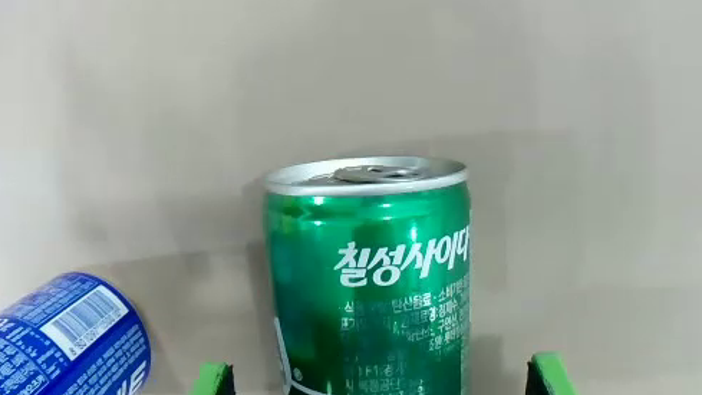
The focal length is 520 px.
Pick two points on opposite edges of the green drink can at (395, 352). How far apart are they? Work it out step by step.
True size: about 4.6 cm
Edge pixels: (280, 352), (467, 352)
Apparent size = 467 - 280 = 187 px
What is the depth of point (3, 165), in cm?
15.7
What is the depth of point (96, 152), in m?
0.155
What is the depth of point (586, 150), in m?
0.148
